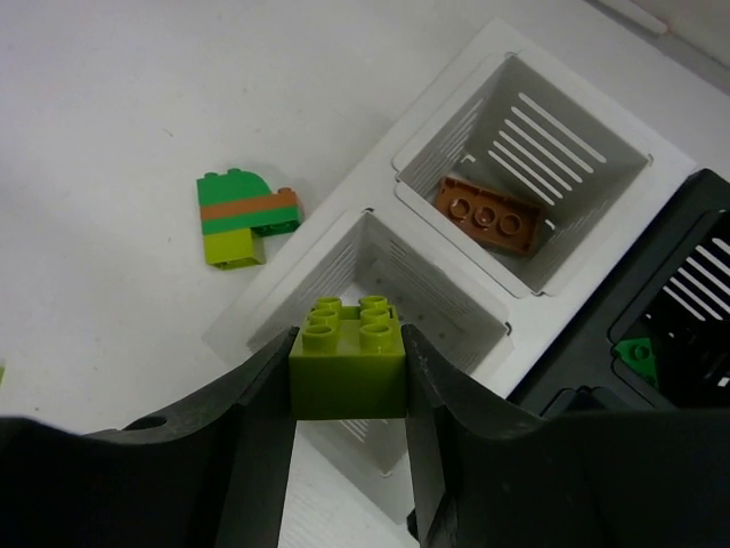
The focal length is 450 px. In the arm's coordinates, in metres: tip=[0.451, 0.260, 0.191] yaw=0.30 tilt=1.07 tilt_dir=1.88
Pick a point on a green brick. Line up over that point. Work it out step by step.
Green brick: at (348, 353)
Spot straight below the gripper: (351, 335)
Offset right in the image ~ 0.001 m
Offset up in the image ~ -0.007 m
Image right, in the arm's axes = (cos(yaw), sin(yaw)) = (cos(0.30), sin(0.30)) = (0.955, 0.296)
Image up, in the arm's axes = (-sin(yaw), cos(yaw)) = (-0.296, 0.955)
Move = offset right * image right + offset up * image up = 0.001 * (0.955, 0.296) + (-0.007) * (-0.296, 0.955) = (0.003, -0.006) m
Goal = tip + move = (0.451, 0.260) + (0.003, -0.006) = (0.454, 0.254) m
Length of the move = sqrt(0.003**2 + (-0.006)**2) = 0.007 m
Lined up already (within 0.02 m)? 0.007 < 0.02, so yes
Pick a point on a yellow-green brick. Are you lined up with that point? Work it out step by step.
Yellow-green brick: at (234, 248)
Spot straight below the gripper: (351, 335)
Offset right in the image ~ -0.083 m
Offset up in the image ~ 0.066 m
Image right, in the arm's axes = (cos(yaw), sin(yaw)) = (cos(0.30), sin(0.30)) = (0.955, 0.296)
Image up, in the arm's axes = (-sin(yaw), cos(yaw)) = (-0.296, 0.955)
Move = offset right * image right + offset up * image up = -0.083 * (0.955, 0.296) + 0.066 * (-0.296, 0.955) = (-0.099, 0.038) m
Goal = tip + move = (0.451, 0.260) + (-0.099, 0.038) = (0.352, 0.298) m
Length of the move = sqrt((-0.099)**2 + 0.038**2) = 0.106 m
Lined up (within 0.02 m)? 0.106 >= 0.02, so no
